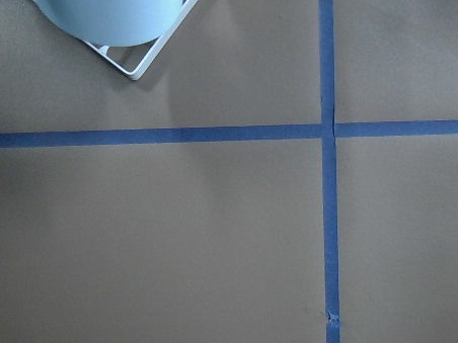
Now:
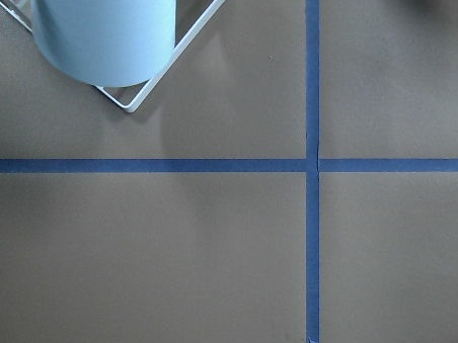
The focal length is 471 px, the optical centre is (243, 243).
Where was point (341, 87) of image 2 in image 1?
[357, 47]
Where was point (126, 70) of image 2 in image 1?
[132, 30]
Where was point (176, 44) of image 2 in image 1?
[184, 1]
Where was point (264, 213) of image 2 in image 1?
[279, 183]
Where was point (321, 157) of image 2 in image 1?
[337, 121]
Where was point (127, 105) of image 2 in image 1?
[131, 72]
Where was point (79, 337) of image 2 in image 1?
[91, 317]
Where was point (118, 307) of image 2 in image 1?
[129, 284]
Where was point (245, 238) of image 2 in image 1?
[260, 209]
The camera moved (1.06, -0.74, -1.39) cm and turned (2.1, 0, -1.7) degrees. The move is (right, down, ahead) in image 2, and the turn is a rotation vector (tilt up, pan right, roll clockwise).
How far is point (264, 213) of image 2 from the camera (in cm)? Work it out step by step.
Match in image 1: (279, 183)
Lens distortion: small
Without the rotation = (279, 183) rotated by (-2.1, 0, 1.7) degrees = (280, 202)
Parallax in x = 280 − 264 = 16 px
Pixels from centre = 280 − 243 = 37 px
Depth = (focal length × move right − pixels from centre × move ahead) ÷ parallax = (471 × 1.06 − 37 × (-1.39)) ÷ 16 = (499.26 − (-51.43)) ÷ 16 = 550.69 ÷ 16 = 34.4 cm
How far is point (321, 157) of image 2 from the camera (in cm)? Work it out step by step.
Match in image 1: (337, 121)
Lens distortion: small
Without the rotation = (337, 121) rotated by (-2.1, 0, 1.7) degrees = (339, 142)
Parallax in x = 339 − 321 = 18 px
Pixels from centre = 339 − 243 = 96 px
Depth = (focal length × move right − pixels from centre × move ahead) ÷ parallax = (471 × 1.06 − 96 × (-1.39)) ÷ 18 = (499.26 − (-133.44)) ÷ 18 = 632.7 ÷ 18 = 35.2 cm
